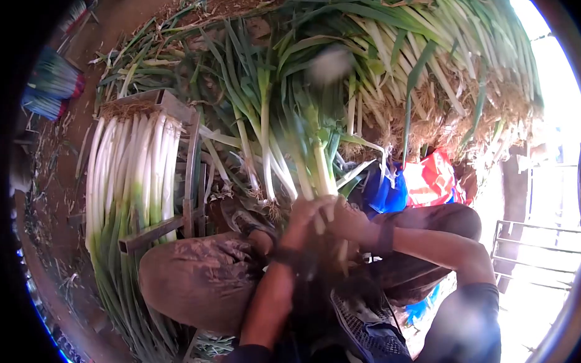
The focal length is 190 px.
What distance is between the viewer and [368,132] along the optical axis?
2.307ft

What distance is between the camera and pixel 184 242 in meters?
0.27

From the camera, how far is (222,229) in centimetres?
67.4

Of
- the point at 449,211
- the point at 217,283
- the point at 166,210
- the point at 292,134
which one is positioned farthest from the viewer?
the point at 292,134

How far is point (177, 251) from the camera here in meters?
0.25

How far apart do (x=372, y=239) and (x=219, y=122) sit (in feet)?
2.16

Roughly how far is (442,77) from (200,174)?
86.0cm

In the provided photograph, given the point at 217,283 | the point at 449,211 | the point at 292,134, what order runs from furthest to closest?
the point at 292,134 > the point at 449,211 > the point at 217,283

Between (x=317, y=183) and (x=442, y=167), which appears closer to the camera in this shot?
(x=317, y=183)

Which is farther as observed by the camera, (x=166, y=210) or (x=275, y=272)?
(x=166, y=210)

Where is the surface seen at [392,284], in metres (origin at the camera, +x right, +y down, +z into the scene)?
(0.218, 0.224, 0.328)

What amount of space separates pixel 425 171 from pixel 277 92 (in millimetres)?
699

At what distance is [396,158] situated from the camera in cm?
72.5

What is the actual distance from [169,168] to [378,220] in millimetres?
617

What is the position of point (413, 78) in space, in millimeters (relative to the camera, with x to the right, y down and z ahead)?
(359, -312, 421)

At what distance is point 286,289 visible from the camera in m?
0.33

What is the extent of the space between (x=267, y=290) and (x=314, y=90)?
62.7 centimetres

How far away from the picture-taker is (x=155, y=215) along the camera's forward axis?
385mm

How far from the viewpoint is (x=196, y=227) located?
66.0 centimetres

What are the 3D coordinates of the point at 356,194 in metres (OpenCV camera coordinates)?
(0.250, 0.050, 0.700)

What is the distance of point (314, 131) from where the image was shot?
1.783 feet

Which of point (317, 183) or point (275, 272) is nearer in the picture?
point (275, 272)

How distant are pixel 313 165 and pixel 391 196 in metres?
0.34
